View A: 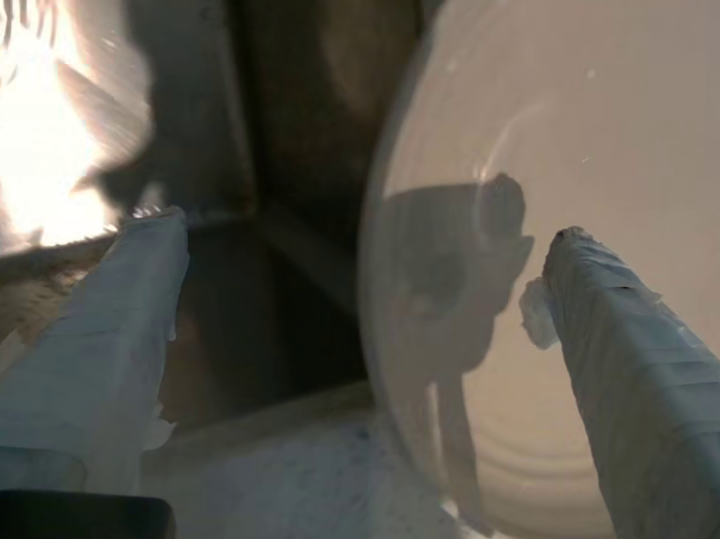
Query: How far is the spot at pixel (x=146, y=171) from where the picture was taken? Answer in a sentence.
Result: The camera sees the spot at pixel (x=146, y=171) at a depth of 0.315m.
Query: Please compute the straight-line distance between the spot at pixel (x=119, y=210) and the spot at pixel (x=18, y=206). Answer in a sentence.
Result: The distance of the spot at pixel (x=119, y=210) from the spot at pixel (x=18, y=206) is about 0.052m.
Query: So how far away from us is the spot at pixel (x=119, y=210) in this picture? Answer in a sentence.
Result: The camera is separated from the spot at pixel (x=119, y=210) by 0.312m.
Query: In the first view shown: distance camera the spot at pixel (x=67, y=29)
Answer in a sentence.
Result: The distance between the lens and the spot at pixel (x=67, y=29) is 0.292m.
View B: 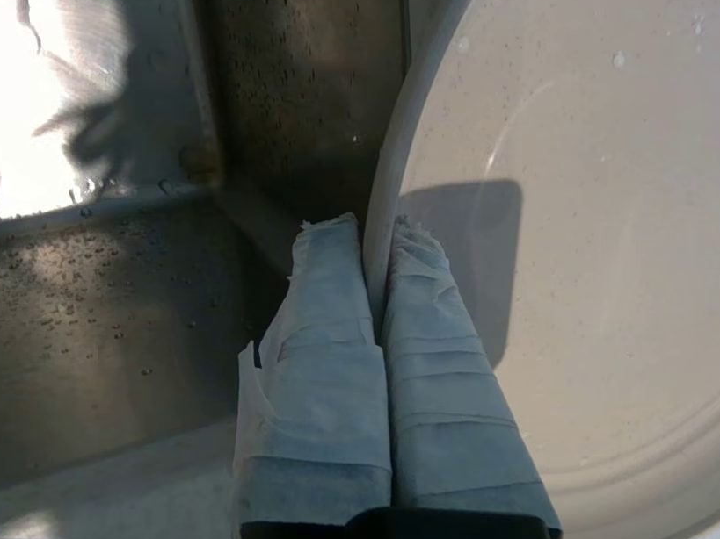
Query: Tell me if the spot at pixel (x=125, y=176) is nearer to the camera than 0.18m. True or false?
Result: false
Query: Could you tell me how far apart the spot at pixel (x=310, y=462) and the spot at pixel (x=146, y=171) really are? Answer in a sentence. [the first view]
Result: distance from the spot at pixel (x=310, y=462) to the spot at pixel (x=146, y=171) is roughly 0.212m
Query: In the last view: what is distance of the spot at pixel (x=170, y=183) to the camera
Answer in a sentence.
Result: Relative to the camera, the spot at pixel (x=170, y=183) sits at a depth of 0.300m.
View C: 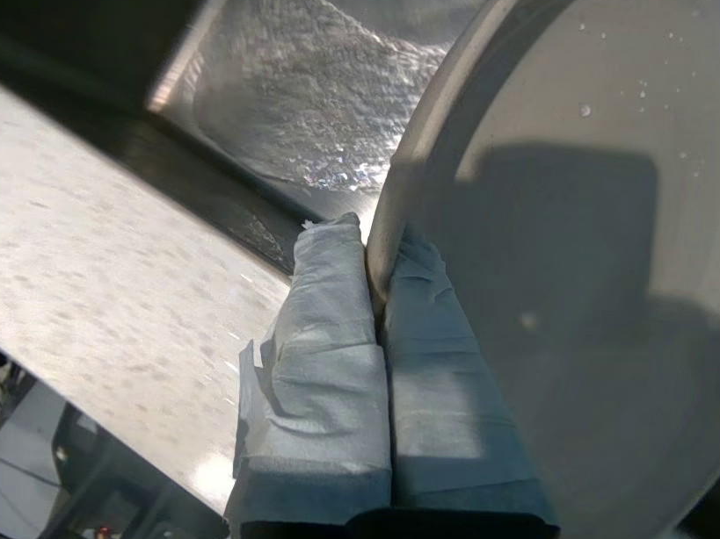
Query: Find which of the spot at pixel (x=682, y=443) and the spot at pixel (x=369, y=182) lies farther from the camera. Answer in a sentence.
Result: From the camera's viewpoint, the farther of the spot at pixel (x=682, y=443) and the spot at pixel (x=369, y=182) is the spot at pixel (x=369, y=182).
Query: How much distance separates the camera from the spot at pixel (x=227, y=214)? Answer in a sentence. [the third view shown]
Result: Along the camera's viewing axis, the spot at pixel (x=227, y=214) is 0.264m out.
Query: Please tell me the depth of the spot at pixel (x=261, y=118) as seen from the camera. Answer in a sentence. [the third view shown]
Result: The estimated depth of the spot at pixel (x=261, y=118) from the camera is 0.420m.
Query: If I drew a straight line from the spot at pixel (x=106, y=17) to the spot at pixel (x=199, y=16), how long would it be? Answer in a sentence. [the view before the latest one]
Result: The distance from the spot at pixel (x=106, y=17) to the spot at pixel (x=199, y=16) is 0.045m.
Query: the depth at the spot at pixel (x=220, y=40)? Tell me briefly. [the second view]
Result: The spot at pixel (x=220, y=40) is at a depth of 0.287m.
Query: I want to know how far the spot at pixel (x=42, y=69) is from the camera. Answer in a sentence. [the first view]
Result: From where the picture was taken, the spot at pixel (x=42, y=69) is about 0.289m away.
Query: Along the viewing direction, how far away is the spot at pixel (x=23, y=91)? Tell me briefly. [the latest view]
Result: The depth at the spot at pixel (x=23, y=91) is 0.242m.
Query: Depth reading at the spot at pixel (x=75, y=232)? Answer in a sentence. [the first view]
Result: The spot at pixel (x=75, y=232) lies at roughly 0.303m from the camera.
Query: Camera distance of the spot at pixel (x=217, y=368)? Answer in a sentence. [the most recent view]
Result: The spot at pixel (x=217, y=368) appears at a camera distance of 0.226m.
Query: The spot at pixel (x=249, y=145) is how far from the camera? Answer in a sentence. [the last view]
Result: The picture puts the spot at pixel (x=249, y=145) at a depth of 0.418m.
